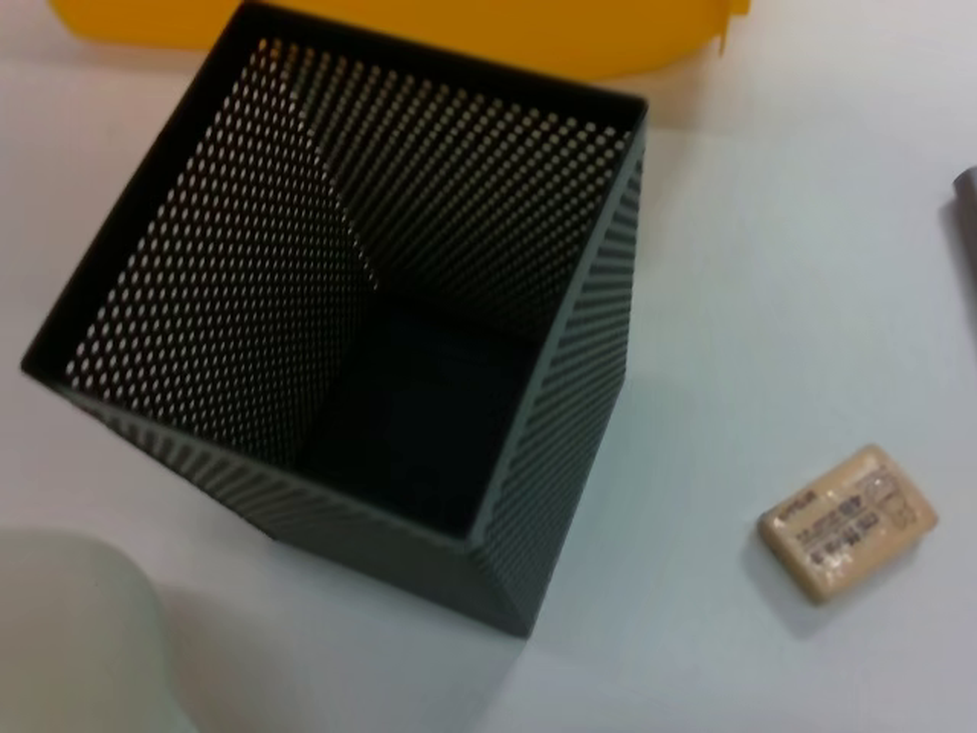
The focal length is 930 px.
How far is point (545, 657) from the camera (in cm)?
21.8
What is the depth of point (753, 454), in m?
0.231
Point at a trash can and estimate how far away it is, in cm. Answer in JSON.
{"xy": [347, 301], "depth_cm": 23.1}
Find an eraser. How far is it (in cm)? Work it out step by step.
Location: (863, 512)
Opposite edges: (785, 565), (912, 481)
Span in pixels = √((912 − 785)² + (565 − 481)²) = 152 px
Real span ≈ 3.4 cm
Depth = focal length × real span / span in pixels = 930 × 3.4 / 152 = 20.8 cm
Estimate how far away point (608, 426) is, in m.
0.238
